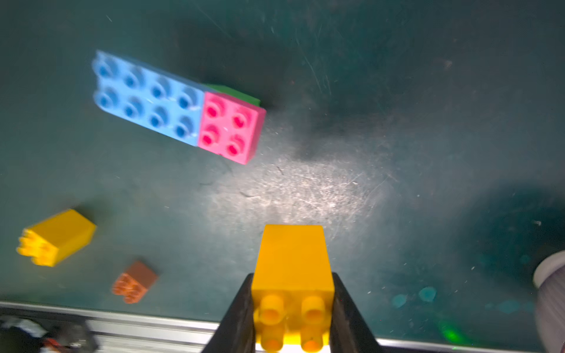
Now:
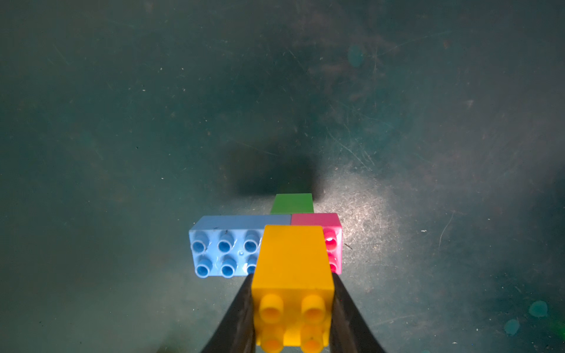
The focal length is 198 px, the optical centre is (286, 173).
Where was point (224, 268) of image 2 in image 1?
[127, 110]
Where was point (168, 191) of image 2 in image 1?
[113, 39]
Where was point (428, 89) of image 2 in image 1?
[413, 28]
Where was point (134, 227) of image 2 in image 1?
[71, 67]
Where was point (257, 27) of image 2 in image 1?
out of view
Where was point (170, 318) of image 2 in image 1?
[93, 180]
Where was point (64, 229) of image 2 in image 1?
out of view
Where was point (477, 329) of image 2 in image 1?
[368, 292]
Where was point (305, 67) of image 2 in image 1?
out of view
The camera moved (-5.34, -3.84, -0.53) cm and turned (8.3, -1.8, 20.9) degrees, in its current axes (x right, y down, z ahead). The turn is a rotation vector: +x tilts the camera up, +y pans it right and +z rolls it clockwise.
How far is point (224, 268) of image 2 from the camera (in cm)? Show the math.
In image 1: (127, 110)
Lens distortion: small
Corrected for the turn = (127, 110) rotated by (-8.3, 1.8, -20.9) degrees = (133, 198)
Shift in x = 133 − 224 = -91 px
Pixels from centre = 133 − 286 = -153 px
Depth = (focal length × move right − pixels from centre × move ahead) / shift = (198 × (-5.34) − (-153) × (-0.53)) / (-91) = (-1057.32 − 81.09) / (-91) = -1138.41 / (-91) = 12.5 cm
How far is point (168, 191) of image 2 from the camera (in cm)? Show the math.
In image 1: (113, 39)
Lens distortion: small, but non-square pixels can throw off triangulation
Depth ≈ 18.8 cm
